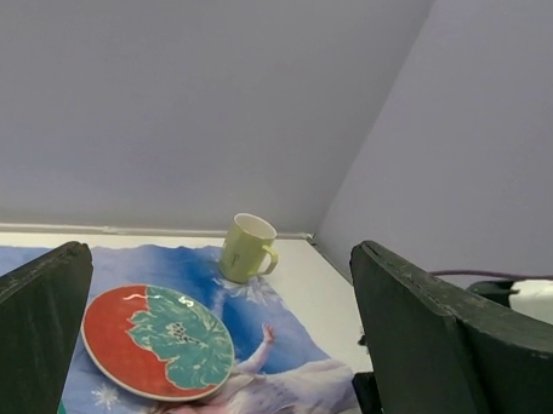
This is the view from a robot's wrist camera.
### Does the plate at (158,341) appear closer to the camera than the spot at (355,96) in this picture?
Yes

